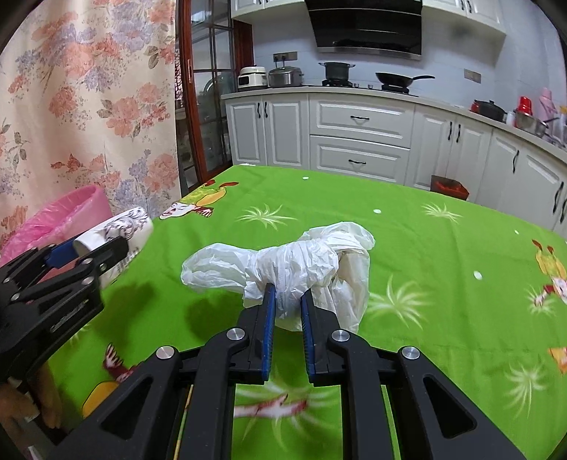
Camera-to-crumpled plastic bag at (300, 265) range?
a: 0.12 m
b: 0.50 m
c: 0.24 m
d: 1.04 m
a: 0.12 m
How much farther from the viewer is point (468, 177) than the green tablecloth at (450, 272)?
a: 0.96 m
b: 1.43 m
a: 0.96 m
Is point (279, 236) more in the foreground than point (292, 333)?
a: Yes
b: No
b: No
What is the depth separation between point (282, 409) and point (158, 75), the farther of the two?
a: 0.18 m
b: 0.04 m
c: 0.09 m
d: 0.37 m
d: 0.37 m
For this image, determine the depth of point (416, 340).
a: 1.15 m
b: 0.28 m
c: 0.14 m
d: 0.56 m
c: 0.14 m
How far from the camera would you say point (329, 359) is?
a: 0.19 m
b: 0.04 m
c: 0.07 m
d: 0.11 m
c: 0.07 m
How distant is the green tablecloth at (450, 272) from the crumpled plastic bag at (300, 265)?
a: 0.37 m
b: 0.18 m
b: 0.18 m
